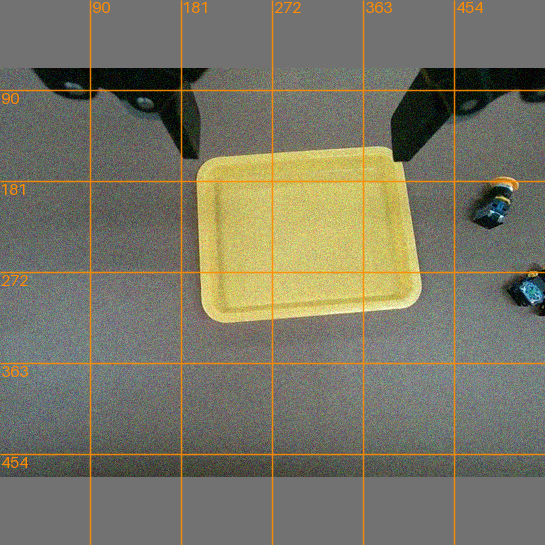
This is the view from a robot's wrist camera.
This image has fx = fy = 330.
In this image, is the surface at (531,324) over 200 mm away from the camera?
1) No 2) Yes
2
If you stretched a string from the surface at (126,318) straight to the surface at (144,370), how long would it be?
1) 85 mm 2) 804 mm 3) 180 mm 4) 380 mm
1
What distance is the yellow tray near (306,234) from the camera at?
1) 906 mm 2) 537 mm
2
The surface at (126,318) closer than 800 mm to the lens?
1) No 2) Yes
2
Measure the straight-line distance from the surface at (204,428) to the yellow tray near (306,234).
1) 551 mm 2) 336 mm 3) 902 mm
2
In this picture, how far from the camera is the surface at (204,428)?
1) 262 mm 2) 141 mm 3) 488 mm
3
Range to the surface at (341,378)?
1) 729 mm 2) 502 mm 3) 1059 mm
2
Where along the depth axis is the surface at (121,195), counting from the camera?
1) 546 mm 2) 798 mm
1
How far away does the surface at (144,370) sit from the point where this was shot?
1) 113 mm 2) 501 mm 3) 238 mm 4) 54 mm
2
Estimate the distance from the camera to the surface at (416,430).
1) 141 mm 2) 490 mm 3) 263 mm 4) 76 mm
2
